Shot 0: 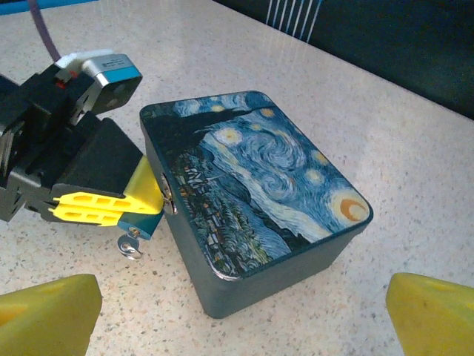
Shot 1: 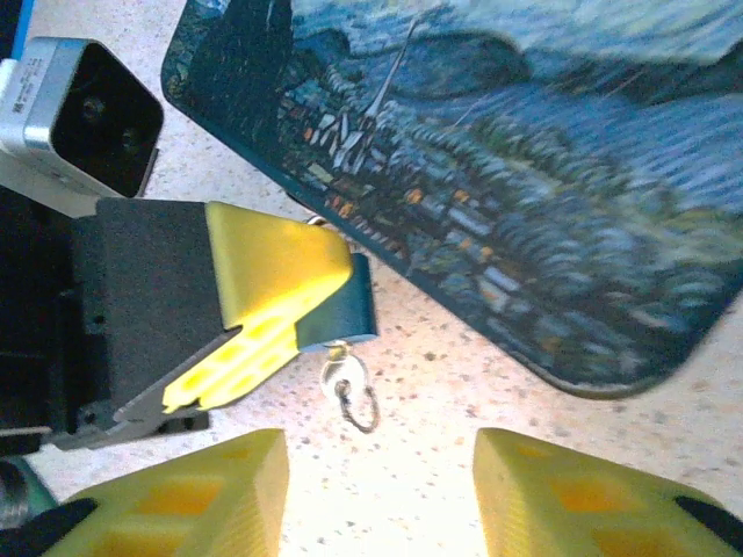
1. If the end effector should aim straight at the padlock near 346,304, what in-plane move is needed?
The horizontal and vertical correction to target the padlock near 346,304 is 0.9 centimeters left and 1.1 centimeters up.
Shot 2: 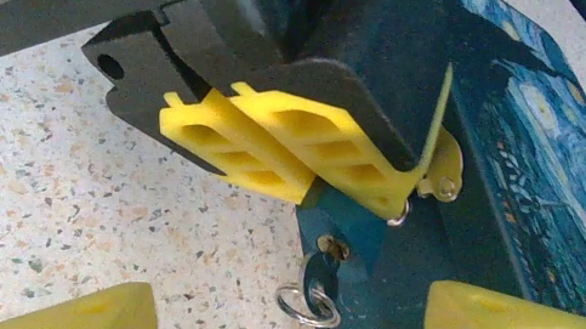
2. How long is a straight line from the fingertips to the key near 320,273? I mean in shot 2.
The straight-line distance between the gripper tips and the key near 320,273 is 1.4 centimeters.
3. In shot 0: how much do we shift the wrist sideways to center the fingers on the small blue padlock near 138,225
The lateral move that lines the hand up with the small blue padlock near 138,225 is 6.9 centimeters left.
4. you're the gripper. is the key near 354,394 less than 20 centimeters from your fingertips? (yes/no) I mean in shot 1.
yes
